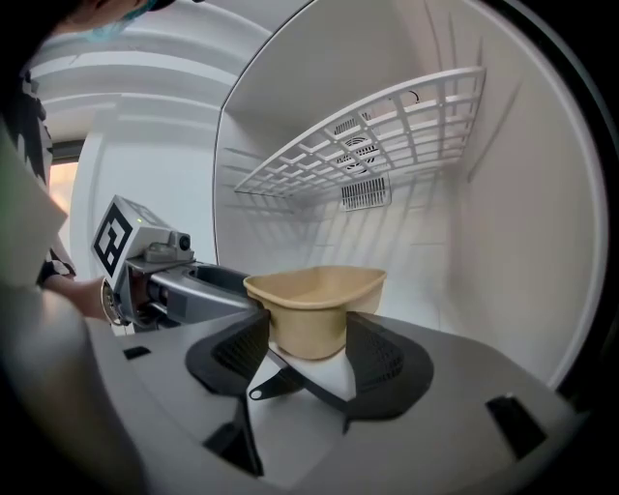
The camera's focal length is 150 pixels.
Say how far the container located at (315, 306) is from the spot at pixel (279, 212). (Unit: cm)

Close to 29.1 centimeters.

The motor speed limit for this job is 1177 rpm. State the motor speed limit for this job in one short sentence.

The motor speed limit is 1177 rpm.

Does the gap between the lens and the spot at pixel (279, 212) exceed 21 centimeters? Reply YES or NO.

YES

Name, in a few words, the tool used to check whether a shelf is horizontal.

A spirit level

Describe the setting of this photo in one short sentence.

It shows the inside of a white, fridge-like compartment.

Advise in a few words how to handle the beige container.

Grip it gently and keep it level.

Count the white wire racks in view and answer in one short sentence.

There is one white wire rack.

